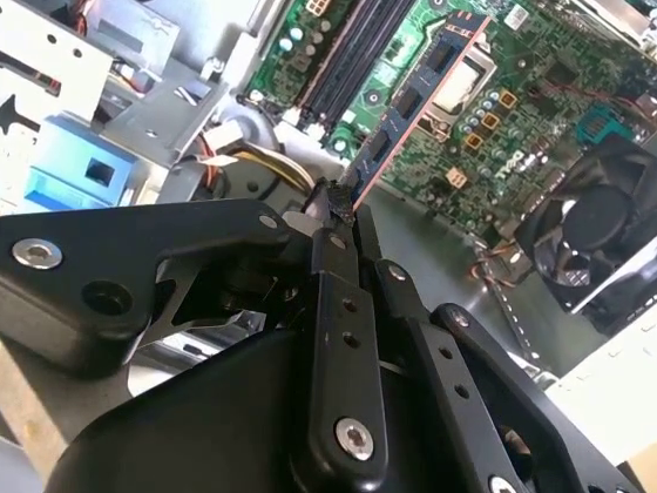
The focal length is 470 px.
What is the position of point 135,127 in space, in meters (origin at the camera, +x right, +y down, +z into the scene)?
(-0.093, -0.058, 0.221)

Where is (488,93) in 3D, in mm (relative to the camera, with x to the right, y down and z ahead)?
(116, -111, 334)

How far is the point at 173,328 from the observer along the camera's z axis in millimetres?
96

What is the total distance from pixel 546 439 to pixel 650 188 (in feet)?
0.751

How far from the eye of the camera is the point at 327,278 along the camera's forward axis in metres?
0.097

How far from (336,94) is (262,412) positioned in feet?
0.957

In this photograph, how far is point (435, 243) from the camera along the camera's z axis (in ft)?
1.169

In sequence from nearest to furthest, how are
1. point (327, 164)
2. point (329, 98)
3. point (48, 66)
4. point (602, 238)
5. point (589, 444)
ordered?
1. point (589, 444)
2. point (48, 66)
3. point (602, 238)
4. point (329, 98)
5. point (327, 164)

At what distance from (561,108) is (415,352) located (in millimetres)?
321

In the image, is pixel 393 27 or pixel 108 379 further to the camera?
pixel 393 27

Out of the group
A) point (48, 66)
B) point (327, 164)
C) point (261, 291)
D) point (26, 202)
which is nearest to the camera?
point (261, 291)

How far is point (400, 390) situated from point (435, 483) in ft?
0.062

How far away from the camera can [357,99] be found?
337 mm

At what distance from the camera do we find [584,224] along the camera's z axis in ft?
0.938

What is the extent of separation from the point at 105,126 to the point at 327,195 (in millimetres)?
122

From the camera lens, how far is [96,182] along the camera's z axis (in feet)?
0.664

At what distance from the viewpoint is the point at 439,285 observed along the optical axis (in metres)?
0.298

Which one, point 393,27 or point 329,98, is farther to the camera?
point 329,98

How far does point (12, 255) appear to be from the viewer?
67 millimetres

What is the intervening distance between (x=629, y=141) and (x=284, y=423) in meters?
0.300

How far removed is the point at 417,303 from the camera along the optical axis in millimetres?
116

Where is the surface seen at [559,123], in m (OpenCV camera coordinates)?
(0.174, -0.093, 0.349)
